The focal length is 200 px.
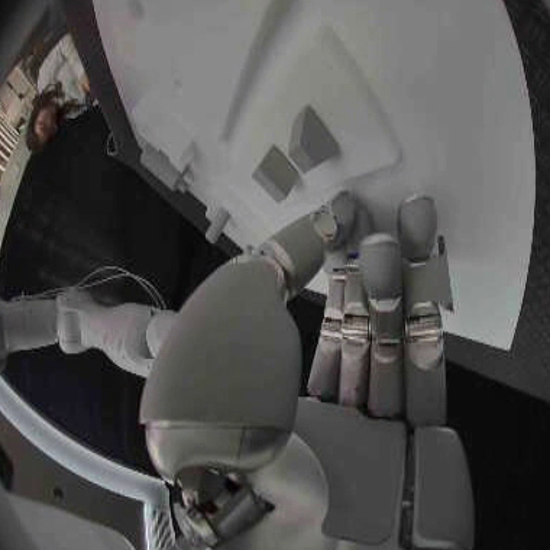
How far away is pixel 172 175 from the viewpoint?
22.6 centimetres

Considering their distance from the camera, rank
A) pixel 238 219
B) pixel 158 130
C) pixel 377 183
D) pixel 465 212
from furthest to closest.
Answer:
pixel 238 219
pixel 158 130
pixel 377 183
pixel 465 212

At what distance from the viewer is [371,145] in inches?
2.74

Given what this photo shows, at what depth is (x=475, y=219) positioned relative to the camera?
0.193 ft

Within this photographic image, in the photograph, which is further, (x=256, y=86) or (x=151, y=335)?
(x=151, y=335)

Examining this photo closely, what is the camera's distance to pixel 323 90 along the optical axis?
6.4 cm

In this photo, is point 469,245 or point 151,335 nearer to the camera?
point 469,245

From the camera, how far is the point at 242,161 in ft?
0.476

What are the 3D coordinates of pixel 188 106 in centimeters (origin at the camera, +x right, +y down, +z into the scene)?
(-6.5, -9.8, 12.0)

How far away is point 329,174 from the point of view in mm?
98

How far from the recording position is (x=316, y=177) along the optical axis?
106 millimetres

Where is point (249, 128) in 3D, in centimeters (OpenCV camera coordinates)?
(-1.6, -6.8, 10.4)

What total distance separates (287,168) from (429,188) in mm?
75

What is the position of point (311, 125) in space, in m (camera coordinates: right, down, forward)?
(0.014, -0.050, 0.072)

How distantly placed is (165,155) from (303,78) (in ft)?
0.723

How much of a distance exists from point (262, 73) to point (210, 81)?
3.9 cm

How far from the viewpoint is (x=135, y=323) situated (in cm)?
32.5

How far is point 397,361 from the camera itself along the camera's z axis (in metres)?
0.070

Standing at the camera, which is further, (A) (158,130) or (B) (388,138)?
(A) (158,130)

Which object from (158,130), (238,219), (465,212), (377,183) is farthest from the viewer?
(238,219)

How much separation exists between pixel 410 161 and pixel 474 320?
0.127 metres
